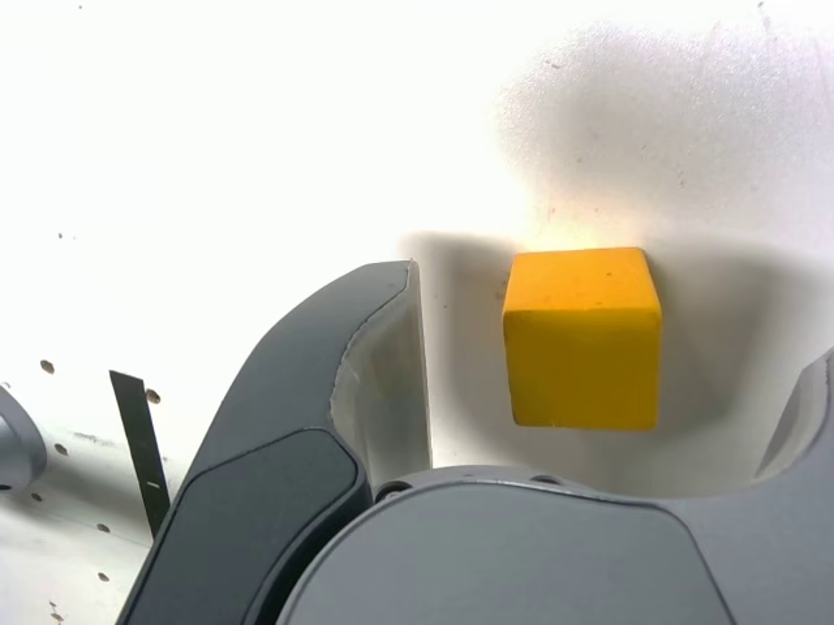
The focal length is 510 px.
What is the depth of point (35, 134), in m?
0.197
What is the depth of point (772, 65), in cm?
12.8
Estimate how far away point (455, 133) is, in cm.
15.6
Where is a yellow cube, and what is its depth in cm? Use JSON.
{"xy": [583, 336], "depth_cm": 13.2}
